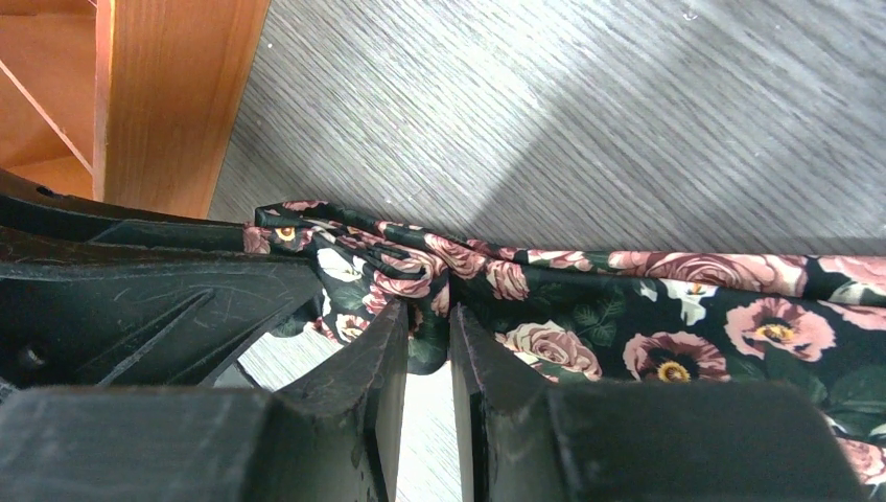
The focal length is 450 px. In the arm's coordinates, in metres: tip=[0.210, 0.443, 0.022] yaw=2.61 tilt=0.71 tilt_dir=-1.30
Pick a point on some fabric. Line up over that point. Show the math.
Fabric: at (623, 314)
Spot straight below the gripper: (428, 311)
Gap right in the image ≈ 0.059 m
Gap up in the image ≈ 0.018 m
Image right, in the arm's axes = (cos(yaw), sin(yaw)) = (cos(2.61), sin(2.61)) = (-0.862, 0.507)
Image up, in the arm's axes = (-sin(yaw), cos(yaw)) = (-0.507, -0.862)
Move = gap right × image right + gap up × image up = 0.059 × (-0.862, 0.507) + 0.018 × (-0.507, -0.862) = (-0.060, 0.014) m
Target = tip + move = (0.210, 0.443) + (-0.060, 0.014) = (0.150, 0.457) m
Length of the move = √((-0.060)² + 0.014²) = 0.062 m
Already lined up (within 0.02 m)? 0.062 ≥ 0.02, so no
